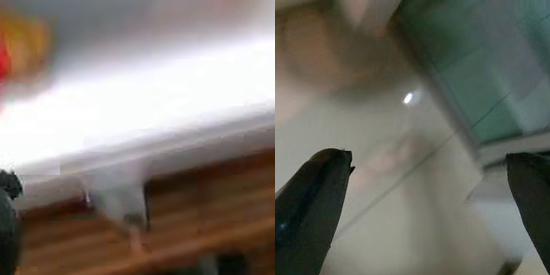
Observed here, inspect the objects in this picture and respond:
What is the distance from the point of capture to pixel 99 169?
405 millimetres

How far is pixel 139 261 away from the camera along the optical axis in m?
0.428

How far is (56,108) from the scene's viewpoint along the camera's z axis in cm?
41.7

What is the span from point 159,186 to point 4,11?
203mm

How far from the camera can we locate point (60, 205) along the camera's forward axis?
44.4 centimetres

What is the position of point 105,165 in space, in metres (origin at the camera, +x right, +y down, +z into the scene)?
(-0.022, 0.020, 0.404)

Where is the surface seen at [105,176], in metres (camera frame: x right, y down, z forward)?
(-0.022, 0.028, 0.409)

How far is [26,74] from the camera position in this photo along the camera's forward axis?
44.9 cm

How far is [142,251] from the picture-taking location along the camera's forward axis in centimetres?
43.1

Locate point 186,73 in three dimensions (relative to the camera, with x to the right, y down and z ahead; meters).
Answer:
(0.039, -0.049, 0.455)

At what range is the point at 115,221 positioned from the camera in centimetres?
44.2

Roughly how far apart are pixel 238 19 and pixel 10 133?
244 mm

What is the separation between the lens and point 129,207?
1.387ft

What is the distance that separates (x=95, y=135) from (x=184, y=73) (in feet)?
0.326

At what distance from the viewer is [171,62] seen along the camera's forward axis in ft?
1.538

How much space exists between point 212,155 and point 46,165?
123mm
